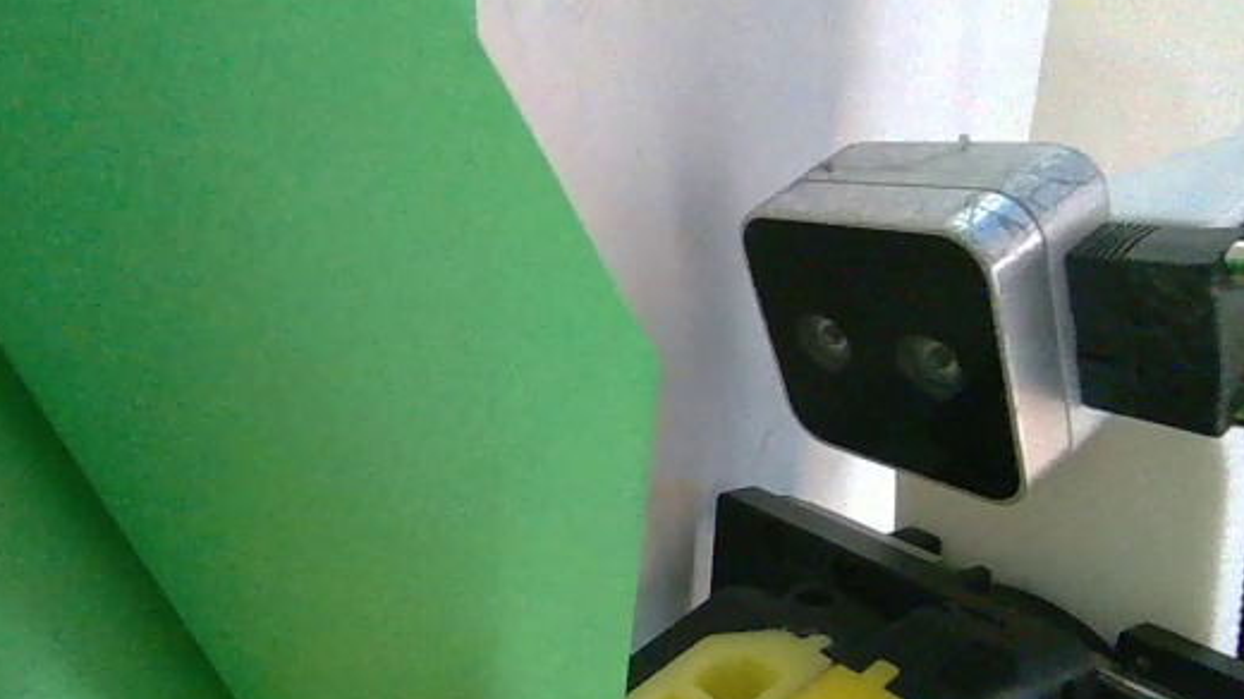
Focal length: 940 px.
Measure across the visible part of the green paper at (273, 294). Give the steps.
Actual size ~ 4.1 cm
Edges: (63, 434), (525, 127)
Size in pixels = sqrt((525 - 63)**2 + (434 - 127)**2) = 555 px
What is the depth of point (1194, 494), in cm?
12.3
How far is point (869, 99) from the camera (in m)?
0.237
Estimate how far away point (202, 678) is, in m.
0.080
